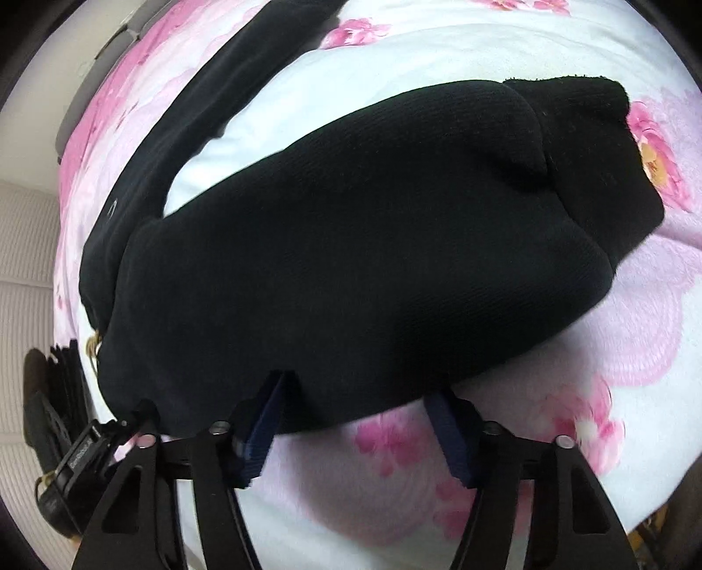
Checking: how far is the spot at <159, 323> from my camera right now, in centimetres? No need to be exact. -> 13 centimetres
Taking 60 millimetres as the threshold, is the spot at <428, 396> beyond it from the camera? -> yes
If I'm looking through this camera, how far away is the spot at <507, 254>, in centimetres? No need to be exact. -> 9 centimetres
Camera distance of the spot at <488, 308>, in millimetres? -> 88 millimetres
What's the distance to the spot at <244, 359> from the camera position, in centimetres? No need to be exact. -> 12 centimetres
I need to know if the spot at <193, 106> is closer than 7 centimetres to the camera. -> no
